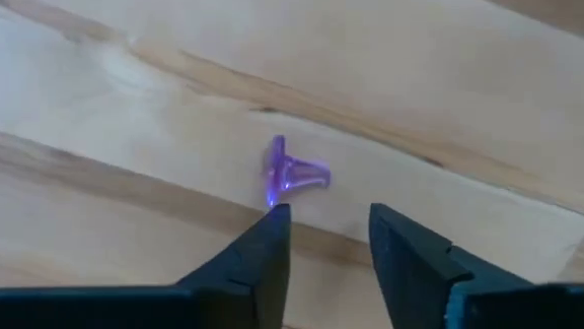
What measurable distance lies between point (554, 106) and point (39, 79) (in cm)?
16.8

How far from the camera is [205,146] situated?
0.112m

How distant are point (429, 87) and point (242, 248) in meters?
0.077

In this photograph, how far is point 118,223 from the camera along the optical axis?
12.2cm

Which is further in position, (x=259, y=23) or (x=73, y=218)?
(x=73, y=218)

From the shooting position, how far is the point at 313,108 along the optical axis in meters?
0.107

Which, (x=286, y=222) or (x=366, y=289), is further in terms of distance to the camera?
(x=366, y=289)

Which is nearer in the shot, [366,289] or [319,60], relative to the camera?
[319,60]

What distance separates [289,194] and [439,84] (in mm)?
62

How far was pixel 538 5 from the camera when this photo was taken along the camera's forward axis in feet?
0.316

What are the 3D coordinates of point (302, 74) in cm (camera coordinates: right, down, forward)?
(0.3, -2.8, 10.4)

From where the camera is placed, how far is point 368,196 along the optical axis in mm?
117

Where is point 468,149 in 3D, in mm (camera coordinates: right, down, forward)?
(61, -5, 111)

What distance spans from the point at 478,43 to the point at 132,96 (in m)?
0.111

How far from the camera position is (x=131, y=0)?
98mm

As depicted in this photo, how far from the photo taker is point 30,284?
13.1 cm

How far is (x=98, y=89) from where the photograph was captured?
10.7 centimetres

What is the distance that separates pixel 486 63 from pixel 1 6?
14.9 centimetres

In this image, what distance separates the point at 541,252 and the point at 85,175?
0.559 feet

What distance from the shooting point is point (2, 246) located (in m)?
0.126

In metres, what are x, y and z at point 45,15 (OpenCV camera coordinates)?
(-0.074, -0.045, 0.100)
